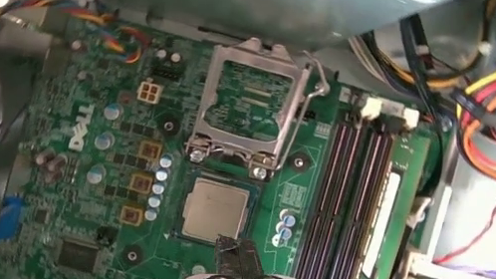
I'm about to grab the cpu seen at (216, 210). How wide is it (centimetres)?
About 3.4 cm
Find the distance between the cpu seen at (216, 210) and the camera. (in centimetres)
About 21.4 cm
